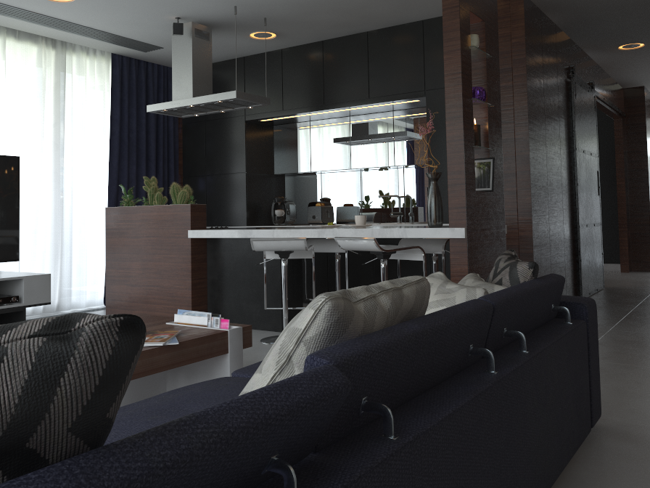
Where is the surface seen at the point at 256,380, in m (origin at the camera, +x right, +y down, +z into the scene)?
(-0.14, 0.27, 1.31)

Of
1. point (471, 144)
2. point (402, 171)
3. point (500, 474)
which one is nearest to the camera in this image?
point (500, 474)

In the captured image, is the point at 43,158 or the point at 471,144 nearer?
the point at 471,144

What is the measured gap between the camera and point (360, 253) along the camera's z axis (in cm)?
595

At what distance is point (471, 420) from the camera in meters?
1.43

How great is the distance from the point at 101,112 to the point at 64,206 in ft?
3.36

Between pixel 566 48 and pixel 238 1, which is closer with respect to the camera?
pixel 238 1

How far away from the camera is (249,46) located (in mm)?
6237

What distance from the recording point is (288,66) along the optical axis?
6295 millimetres

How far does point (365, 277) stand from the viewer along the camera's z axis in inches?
233

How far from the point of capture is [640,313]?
534 centimetres

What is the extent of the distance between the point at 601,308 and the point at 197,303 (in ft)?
11.2

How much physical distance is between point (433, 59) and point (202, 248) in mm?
2540

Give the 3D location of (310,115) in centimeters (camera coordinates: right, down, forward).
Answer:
(-15, -129, 636)

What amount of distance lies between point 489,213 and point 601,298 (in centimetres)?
282

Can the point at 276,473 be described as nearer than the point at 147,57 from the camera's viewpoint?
Yes

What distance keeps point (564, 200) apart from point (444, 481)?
197 inches

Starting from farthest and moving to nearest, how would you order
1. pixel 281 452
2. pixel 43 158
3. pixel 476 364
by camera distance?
pixel 43 158, pixel 476 364, pixel 281 452

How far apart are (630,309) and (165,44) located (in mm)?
4872

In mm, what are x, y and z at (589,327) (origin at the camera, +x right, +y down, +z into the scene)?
(993, 312, 2457)

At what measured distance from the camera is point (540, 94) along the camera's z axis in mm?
5220

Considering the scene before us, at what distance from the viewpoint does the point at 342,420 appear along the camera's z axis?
116cm

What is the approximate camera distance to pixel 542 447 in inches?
74.2
